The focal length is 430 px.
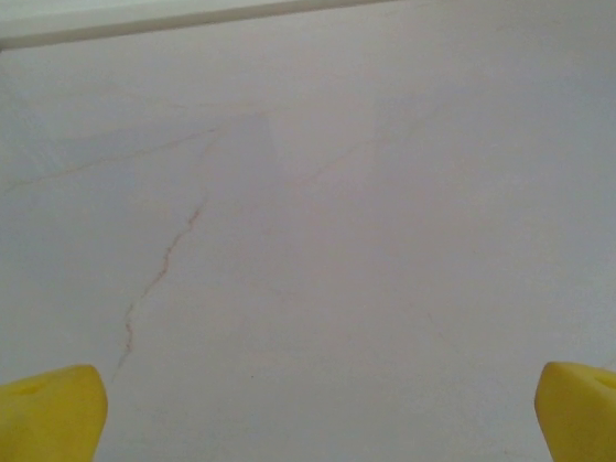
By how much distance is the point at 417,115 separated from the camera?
0.265 metres

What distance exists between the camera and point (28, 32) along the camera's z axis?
0.398 metres

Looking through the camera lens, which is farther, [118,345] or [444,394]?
[118,345]

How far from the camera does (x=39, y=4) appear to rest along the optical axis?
383 mm

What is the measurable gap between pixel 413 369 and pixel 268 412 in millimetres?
58

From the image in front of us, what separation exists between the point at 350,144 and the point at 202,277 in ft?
0.377

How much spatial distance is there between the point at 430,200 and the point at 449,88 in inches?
3.96

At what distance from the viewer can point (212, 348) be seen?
0.597 ft

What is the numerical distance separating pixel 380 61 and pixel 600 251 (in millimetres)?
193

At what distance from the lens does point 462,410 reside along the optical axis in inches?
6.14

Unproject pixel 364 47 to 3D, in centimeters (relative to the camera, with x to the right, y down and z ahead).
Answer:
(4.2, -13.7, 32.2)

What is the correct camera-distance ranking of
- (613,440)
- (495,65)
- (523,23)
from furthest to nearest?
(523,23) > (495,65) > (613,440)

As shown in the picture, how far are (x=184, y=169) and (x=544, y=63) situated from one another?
246 millimetres

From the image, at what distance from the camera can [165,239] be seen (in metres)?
0.223

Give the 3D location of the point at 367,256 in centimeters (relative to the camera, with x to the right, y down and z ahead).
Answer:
(2.8, 1.2, 20.3)

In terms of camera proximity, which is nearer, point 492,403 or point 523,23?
point 492,403

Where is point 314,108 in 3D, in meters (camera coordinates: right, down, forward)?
(0.004, -0.079, 0.280)

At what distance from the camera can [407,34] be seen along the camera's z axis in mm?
328

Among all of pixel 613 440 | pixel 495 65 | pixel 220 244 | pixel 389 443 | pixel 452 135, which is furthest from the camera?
pixel 495 65

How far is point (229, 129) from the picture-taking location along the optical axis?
276mm

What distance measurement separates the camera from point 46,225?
239mm

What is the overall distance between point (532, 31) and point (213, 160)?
25.1cm

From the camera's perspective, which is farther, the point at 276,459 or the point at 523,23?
the point at 523,23
